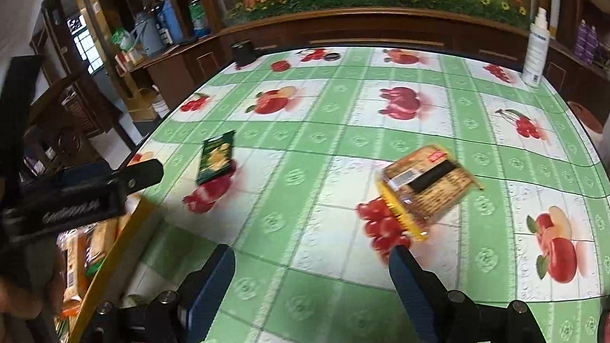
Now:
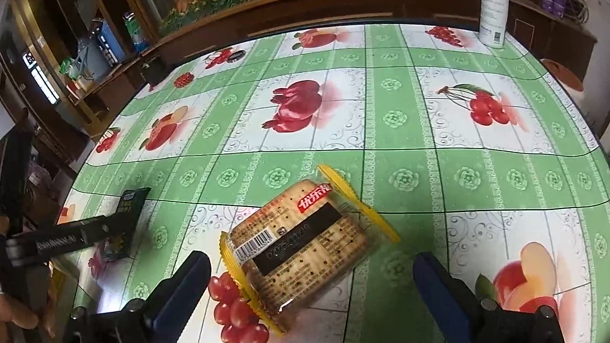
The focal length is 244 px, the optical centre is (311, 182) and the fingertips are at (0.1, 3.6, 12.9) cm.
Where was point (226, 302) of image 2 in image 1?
[376, 220]
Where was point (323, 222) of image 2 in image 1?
[446, 169]
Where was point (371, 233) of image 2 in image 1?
[472, 179]
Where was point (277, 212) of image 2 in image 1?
[416, 160]
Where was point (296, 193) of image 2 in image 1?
[425, 152]
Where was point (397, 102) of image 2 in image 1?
[471, 114]
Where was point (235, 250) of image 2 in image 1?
[390, 180]
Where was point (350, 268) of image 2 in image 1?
[459, 200]
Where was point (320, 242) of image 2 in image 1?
[446, 178]
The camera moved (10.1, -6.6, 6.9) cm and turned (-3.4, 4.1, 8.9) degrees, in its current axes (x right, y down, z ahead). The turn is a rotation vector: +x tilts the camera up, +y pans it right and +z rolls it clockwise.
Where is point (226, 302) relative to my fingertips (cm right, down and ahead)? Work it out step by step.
Same point in image 1: (376, 220)
Lens distortion: too large to triangulate
Depth ≈ 14.1 cm
Right of the camera ≈ -5.6 cm
Down from the camera ≈ 8.0 cm
Offset = (right, down, depth) - fingertips = (-5.6, 8.0, 14.1) - (0.1, 3.6, 12.9) = (-5.7, 4.4, 1.2) cm
Would the fingertips close on that exact spot? no
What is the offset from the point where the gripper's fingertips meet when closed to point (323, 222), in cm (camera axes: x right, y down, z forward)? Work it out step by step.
Same point in image 1: (446, 169)
Lens distortion: too large to triangulate
Depth ≈ 14.2 cm
Right of the camera = (x - centre x) × depth / focal length = (323 - 311) × 14.2 / 244 = 0.7 cm
Down from the camera = (y - centre y) × depth / focal length = (222 - 182) × 14.2 / 244 = 2.3 cm
Offset = (right, down, depth) - fingertips = (0.7, 2.3, 14.2) - (0.1, 3.6, 12.9) = (0.6, -1.3, 1.3) cm
Would the fingertips close on that exact spot? no
